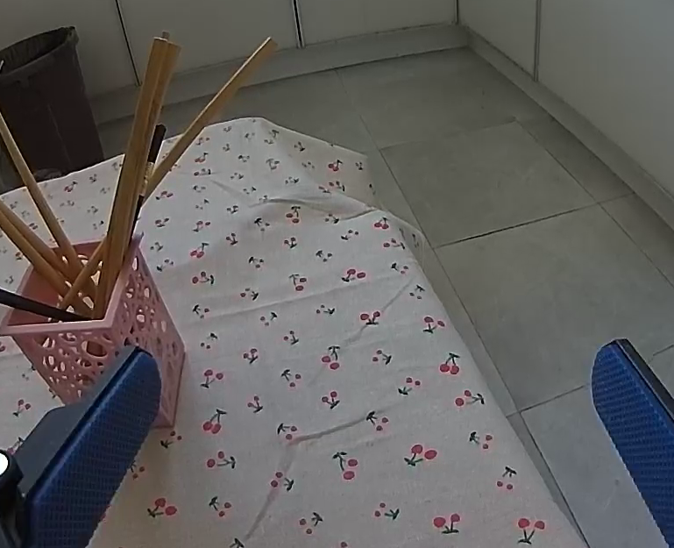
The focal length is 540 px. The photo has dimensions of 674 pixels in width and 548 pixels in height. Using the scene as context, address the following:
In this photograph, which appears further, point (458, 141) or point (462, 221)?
point (458, 141)

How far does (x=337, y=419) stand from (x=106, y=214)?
0.317 meters

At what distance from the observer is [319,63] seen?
1.262 meters

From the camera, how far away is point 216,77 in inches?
48.40

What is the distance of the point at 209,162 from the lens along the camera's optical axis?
1.758 feet

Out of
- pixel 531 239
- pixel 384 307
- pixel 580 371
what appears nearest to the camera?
pixel 384 307

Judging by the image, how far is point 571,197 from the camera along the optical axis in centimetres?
83.7

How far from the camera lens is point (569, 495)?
50.1 centimetres

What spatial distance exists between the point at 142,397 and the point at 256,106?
1194mm

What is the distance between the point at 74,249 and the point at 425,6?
1165 mm

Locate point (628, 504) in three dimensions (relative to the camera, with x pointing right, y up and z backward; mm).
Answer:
(299, -255, -475)

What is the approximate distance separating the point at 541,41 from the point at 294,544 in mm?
952

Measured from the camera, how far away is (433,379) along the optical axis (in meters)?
0.331

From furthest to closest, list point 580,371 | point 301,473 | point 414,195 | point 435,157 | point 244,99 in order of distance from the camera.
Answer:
point 244,99 → point 435,157 → point 414,195 → point 580,371 → point 301,473

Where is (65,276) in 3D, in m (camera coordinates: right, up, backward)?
(-0.172, -0.006, -0.312)

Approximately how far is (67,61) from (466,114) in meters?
0.832

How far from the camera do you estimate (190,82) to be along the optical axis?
1.224 m

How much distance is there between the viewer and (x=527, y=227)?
80.3cm

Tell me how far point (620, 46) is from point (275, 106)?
775 mm

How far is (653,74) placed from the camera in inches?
24.60

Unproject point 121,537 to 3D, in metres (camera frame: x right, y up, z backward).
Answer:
(-0.127, -0.158, -0.273)

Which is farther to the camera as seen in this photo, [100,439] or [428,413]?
[428,413]

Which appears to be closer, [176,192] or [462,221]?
[176,192]
